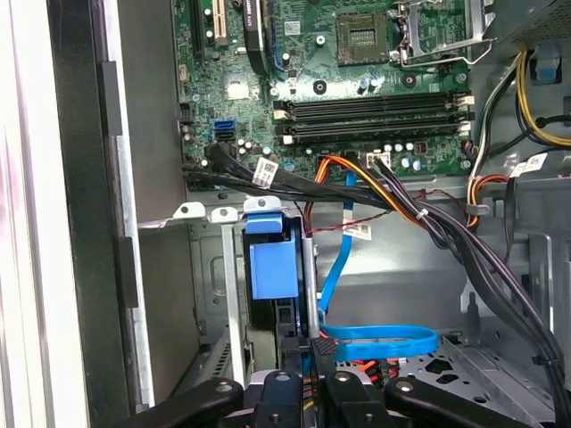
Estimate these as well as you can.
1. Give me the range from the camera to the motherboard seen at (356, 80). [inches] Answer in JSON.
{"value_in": 11.8}
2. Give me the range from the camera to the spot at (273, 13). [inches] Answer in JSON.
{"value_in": 11.8}
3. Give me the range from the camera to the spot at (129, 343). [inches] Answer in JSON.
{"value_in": 6.2}
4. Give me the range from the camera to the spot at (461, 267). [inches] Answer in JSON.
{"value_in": 12.7}
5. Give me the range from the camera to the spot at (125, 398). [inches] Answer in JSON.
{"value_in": 6.1}
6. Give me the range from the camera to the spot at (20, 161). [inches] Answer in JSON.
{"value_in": 5.9}
